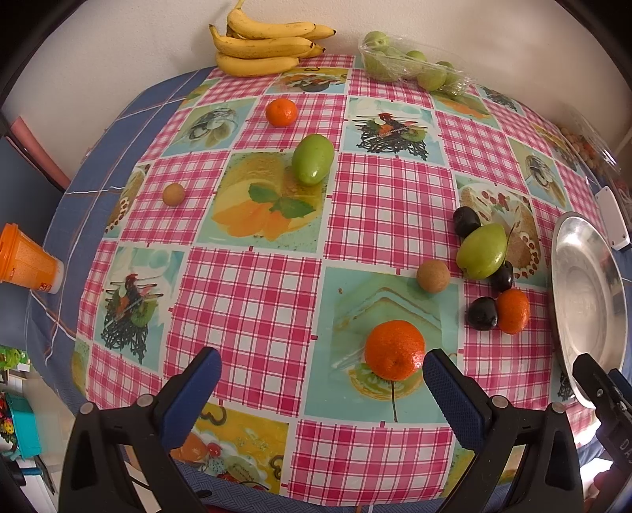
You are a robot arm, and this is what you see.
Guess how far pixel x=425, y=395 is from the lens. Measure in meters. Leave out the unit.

0.155

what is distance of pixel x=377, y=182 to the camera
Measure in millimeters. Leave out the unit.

215

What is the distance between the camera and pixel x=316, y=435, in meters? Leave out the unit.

0.149

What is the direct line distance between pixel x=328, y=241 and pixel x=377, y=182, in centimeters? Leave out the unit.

7.9

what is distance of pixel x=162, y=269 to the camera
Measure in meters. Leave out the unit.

0.198

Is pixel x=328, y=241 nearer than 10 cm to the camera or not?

no

